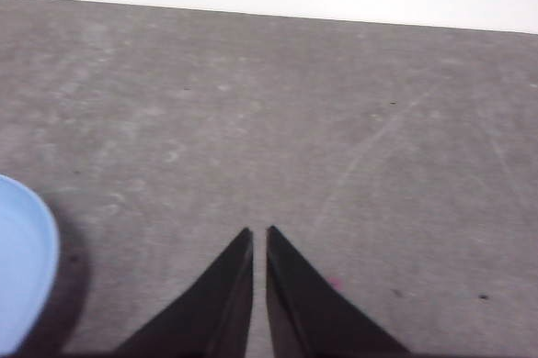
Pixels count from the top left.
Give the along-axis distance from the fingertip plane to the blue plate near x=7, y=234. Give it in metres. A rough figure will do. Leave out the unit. 0.12
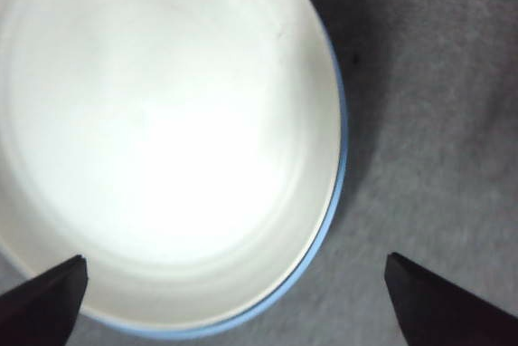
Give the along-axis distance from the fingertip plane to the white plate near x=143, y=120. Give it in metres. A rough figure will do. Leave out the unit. 0.11
